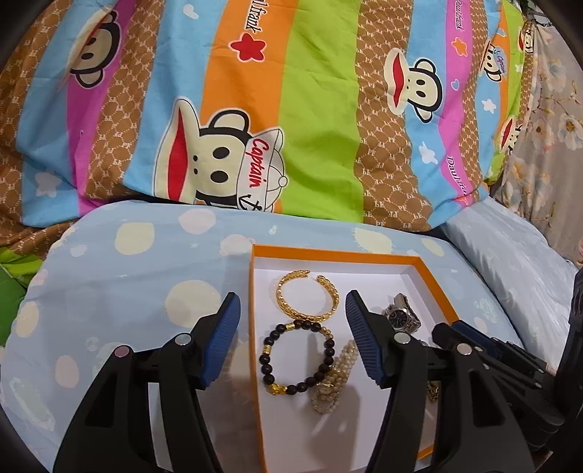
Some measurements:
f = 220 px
Q: Tell me if the spot at pixel (340,393) is nearer to the camera than 6.9 cm.
A: no
Q: Depth-wise, the spot at pixel (332,278) or the spot at pixel (201,175): which comes first? Answer in a sentence.
A: Comparing the spot at pixel (332,278) with the spot at pixel (201,175), the nearer to the camera is the spot at pixel (332,278).
Q: Estimate how far from the lens the spot at pixel (340,327) is. Answer in a sentence.
A: From the viewpoint of this photo, the spot at pixel (340,327) is 18.8 cm away.
Q: Less than 90 cm between the lens and the spot at pixel (372,179)?
A: yes
Q: Tell me how far it is between the spot at pixel (372,179) and the spot at pixel (367,415). Answer in a sentence.
A: A straight line from the spot at pixel (372,179) to the spot at pixel (367,415) would be 38.1 cm long.
